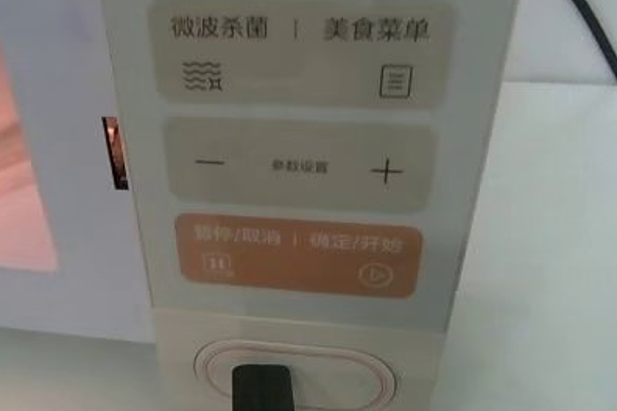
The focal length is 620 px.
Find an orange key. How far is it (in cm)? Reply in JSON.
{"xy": [301, 251], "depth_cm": 14.9}
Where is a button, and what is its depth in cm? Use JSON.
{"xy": [324, 377], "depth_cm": 17.3}
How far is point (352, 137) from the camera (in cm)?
12.9
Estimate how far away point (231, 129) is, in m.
0.13
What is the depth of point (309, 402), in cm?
18.1
